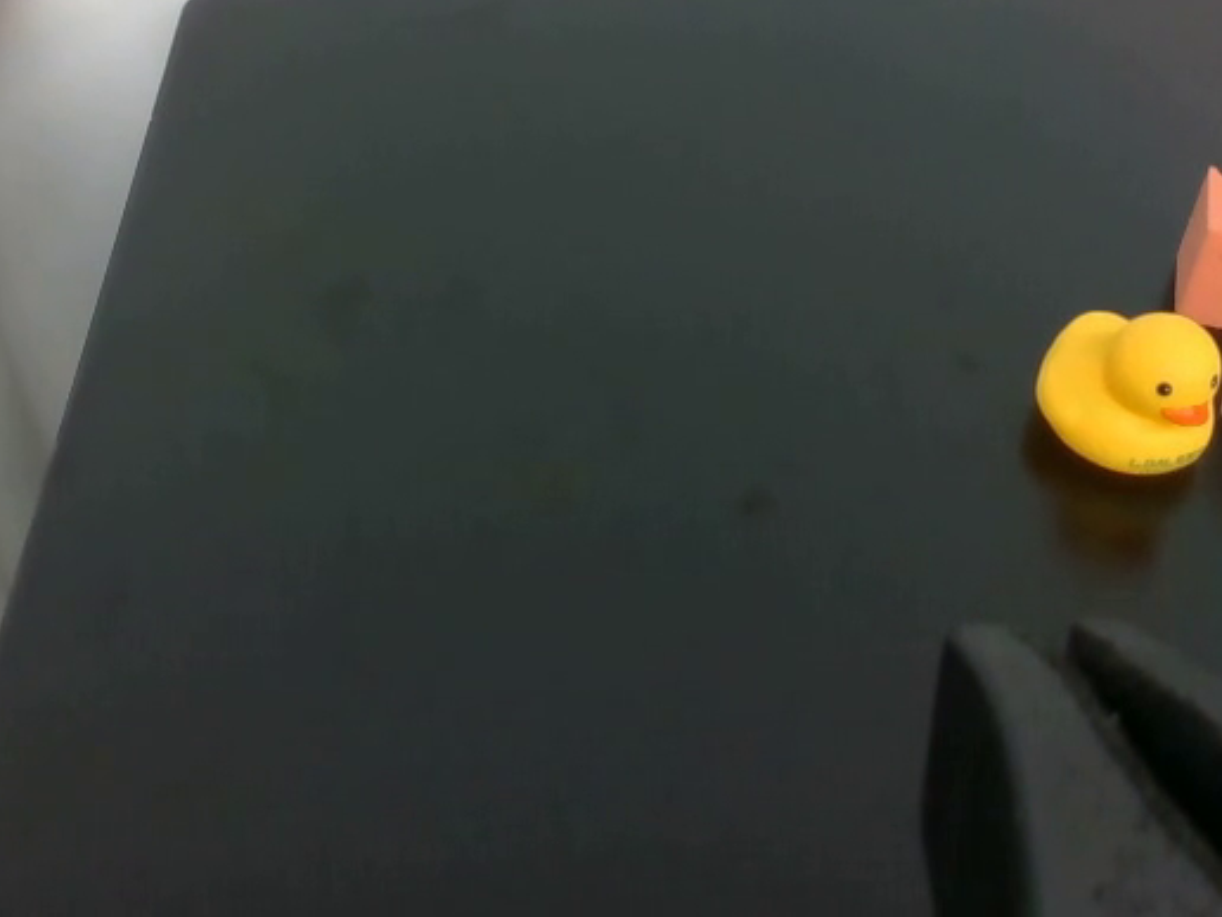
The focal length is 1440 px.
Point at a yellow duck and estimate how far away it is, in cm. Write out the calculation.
Location: (1126, 389)
Endpoints: (1129, 321), (1129, 472)
Size in the image = 472 - 321 = 151 px
Actual size ≈ 4.5 cm
Distance from the camera = focal length × actual size / size in the image = 1440 × 4.5 / 151 = 42.9 cm
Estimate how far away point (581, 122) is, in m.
0.59
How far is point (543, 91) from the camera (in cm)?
60.8
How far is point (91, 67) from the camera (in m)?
0.72
